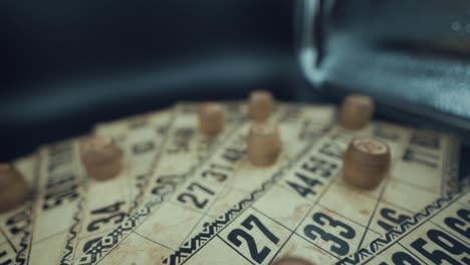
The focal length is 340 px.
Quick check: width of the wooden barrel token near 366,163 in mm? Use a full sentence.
In reality, the wooden barrel token near 366,163 is 19 mm wide.

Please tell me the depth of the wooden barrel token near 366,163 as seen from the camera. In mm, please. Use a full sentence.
The wooden barrel token near 366,163 is at a depth of 139 mm.

